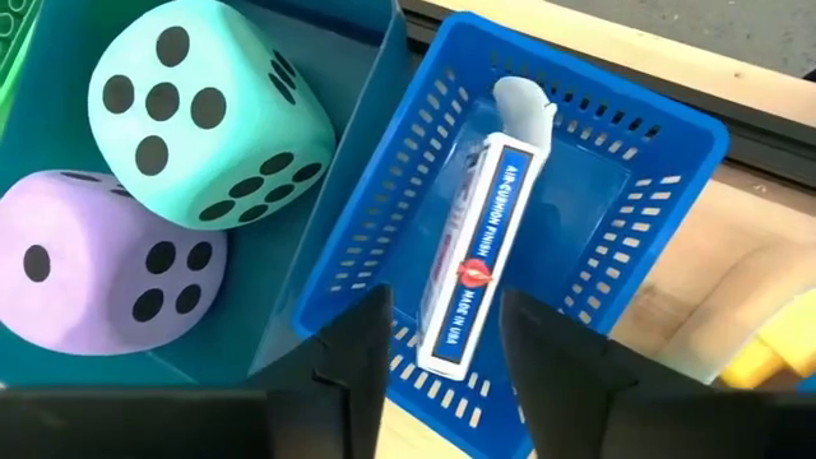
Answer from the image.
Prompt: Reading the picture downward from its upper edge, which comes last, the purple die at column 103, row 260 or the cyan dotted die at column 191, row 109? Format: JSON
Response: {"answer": "the purple die"}

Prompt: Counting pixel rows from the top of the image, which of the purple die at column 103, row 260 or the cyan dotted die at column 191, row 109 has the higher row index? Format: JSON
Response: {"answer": "the purple die"}

